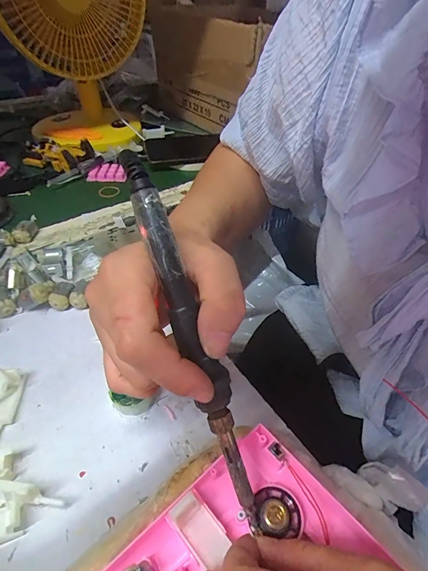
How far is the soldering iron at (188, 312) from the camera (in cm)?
17.1
